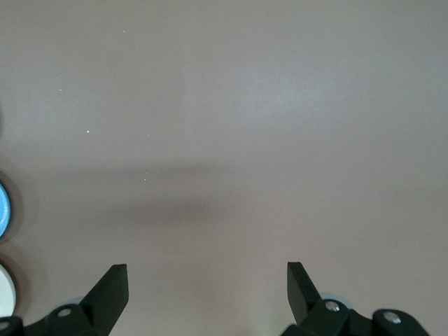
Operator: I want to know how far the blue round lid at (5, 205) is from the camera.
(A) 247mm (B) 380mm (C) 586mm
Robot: (C) 586mm
